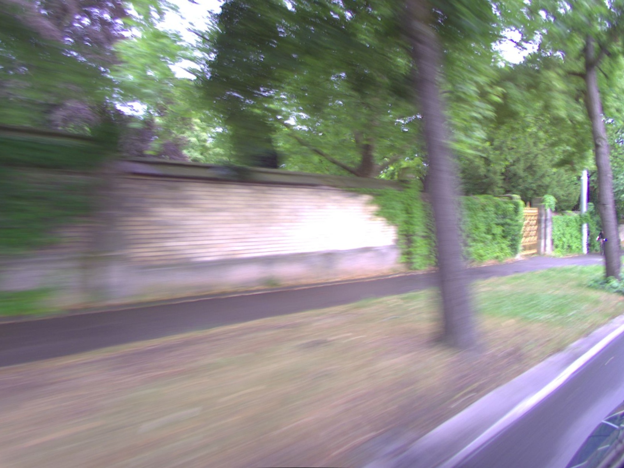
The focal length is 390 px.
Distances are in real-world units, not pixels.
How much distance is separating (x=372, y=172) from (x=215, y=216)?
7447 millimetres

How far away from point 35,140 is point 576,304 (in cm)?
899

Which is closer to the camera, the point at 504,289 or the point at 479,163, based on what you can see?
the point at 504,289

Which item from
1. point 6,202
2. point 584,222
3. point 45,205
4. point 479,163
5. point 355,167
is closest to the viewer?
point 6,202

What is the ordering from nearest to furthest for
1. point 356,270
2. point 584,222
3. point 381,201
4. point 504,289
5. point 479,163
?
point 504,289 < point 356,270 < point 381,201 < point 479,163 < point 584,222

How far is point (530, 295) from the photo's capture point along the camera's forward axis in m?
7.20

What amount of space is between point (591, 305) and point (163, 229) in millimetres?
7732

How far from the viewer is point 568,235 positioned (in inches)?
916

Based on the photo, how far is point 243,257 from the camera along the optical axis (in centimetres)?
825

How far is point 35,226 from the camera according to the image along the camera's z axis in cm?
571

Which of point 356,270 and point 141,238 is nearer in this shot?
point 141,238

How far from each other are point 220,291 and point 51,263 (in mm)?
2814

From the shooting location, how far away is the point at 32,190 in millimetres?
5661

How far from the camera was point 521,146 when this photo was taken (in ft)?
69.8

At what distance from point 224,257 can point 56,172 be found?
3.29m

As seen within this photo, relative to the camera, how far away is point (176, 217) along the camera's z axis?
7249 mm

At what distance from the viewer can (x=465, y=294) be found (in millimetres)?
7758

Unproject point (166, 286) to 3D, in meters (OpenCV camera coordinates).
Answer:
(-2.69, 0.92, 7.11)

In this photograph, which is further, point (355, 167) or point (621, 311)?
point (355, 167)

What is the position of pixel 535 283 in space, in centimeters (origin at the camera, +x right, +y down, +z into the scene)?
(529, 112, 931)

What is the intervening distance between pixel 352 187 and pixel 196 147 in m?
7.95

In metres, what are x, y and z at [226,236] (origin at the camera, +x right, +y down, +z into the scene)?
(-1.78, 0.04, 8.02)

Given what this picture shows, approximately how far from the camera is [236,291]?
7.66 metres
